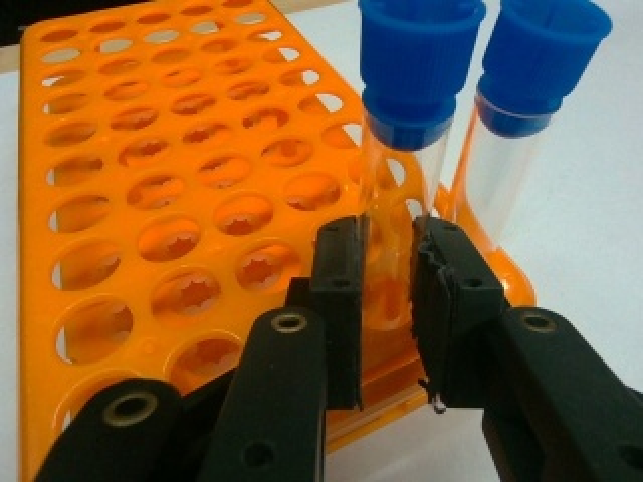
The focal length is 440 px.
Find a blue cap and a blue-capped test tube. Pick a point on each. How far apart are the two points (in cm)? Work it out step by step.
Blue cap: at (418, 33), depth ≈ 4.4 cm
Blue-capped test tube: at (547, 35), depth ≈ 6.2 cm
Difference across the image ≈ 2.3 cm
Depth difference = 6.2 − 4.4 = 1.8 cm
Distance = √(difference across the image² + depth difference²) = √(2.3² + 1.8²) = 2.9 cm
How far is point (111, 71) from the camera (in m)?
0.19
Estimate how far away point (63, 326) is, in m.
0.11
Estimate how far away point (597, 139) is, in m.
0.23
